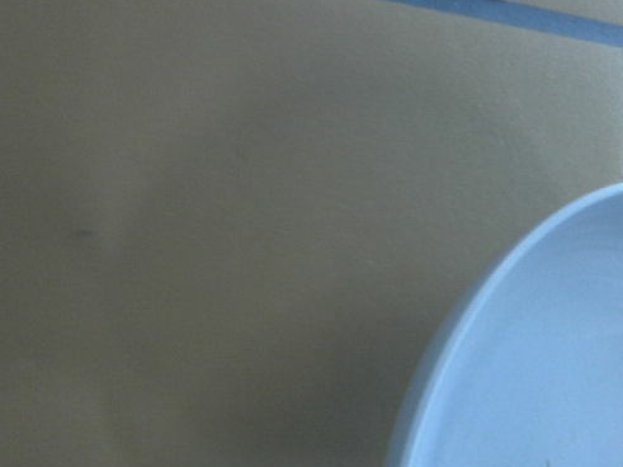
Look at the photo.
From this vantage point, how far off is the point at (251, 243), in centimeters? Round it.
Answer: It's roughly 21 cm from the lens.
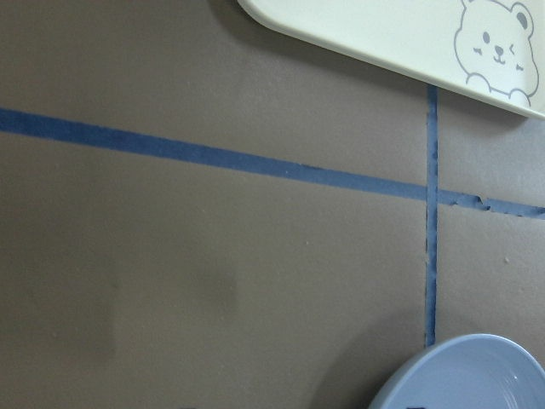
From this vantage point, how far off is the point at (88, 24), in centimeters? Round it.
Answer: It's roughly 18 cm from the lens.
